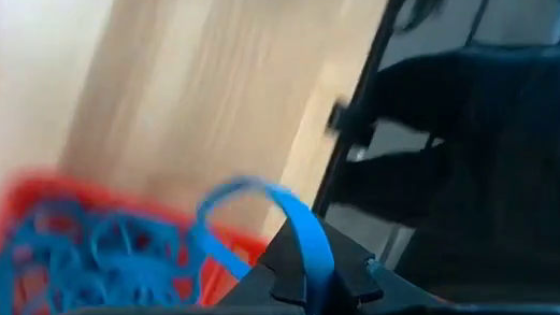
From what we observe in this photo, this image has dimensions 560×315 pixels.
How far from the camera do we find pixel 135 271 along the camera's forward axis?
0.181m

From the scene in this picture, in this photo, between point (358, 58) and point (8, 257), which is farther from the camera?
point (358, 58)

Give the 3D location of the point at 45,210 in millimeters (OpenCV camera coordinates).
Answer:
(-112, 25, 161)

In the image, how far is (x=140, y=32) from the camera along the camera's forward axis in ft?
0.573

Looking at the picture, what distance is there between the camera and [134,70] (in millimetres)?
177

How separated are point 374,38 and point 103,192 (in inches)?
9.09

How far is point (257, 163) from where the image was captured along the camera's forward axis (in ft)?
0.783

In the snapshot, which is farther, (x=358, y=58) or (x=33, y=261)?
(x=358, y=58)

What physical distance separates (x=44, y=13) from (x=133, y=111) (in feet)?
0.183

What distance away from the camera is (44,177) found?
0.524 feet

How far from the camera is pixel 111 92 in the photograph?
172 mm

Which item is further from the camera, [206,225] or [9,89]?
[206,225]

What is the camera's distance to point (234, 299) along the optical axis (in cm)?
5.8

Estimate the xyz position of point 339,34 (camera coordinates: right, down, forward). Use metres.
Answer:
(0.043, -0.090, 0.261)

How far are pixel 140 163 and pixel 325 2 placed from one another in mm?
165

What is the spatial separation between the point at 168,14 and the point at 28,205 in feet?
0.381

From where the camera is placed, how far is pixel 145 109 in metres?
0.184

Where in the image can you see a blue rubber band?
(315, 251)
